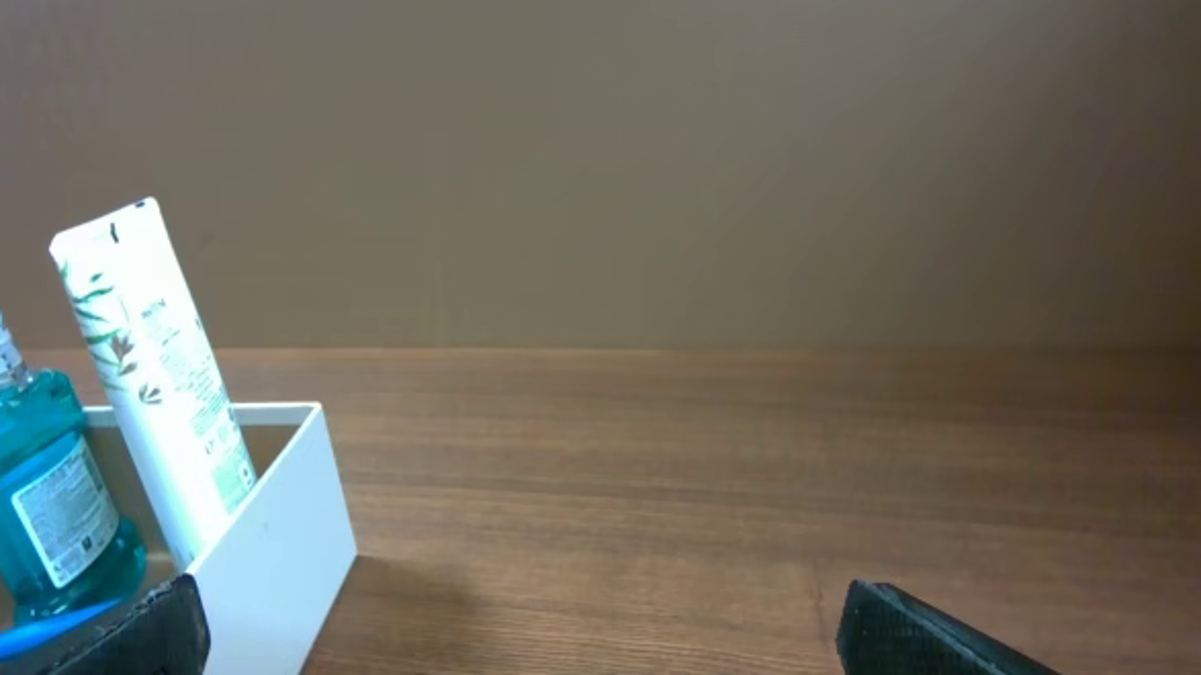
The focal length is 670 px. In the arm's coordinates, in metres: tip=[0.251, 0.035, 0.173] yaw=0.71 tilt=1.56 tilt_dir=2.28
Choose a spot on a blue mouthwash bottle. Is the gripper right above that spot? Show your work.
Blue mouthwash bottle: pixel (3, 451)
Where the gripper would land: below the image
Offset right in the image: about -0.243 m
Offset up in the image: about 0.175 m
Image right, in the arm's axes = (cos(yaw), sin(yaw)) = (cos(0.71), sin(0.71)) = (0.758, 0.652)
Image up, in the arm's axes = (-sin(yaw), cos(yaw)) = (-0.652, 0.758)
Move = offset right * image right + offset up * image up = -0.243 * (0.758, 0.652) + 0.175 * (-0.652, 0.758) = (-0.298, -0.026) m
Target = tip + move = (0.251, 0.035) + (-0.298, -0.026) = (-0.047, 0.009) m
Length of the move = sqrt((-0.298)^2 + (-0.026)^2) = 0.299 m
Lined up (within 0.02 m)? 0.299 >= 0.02, so no
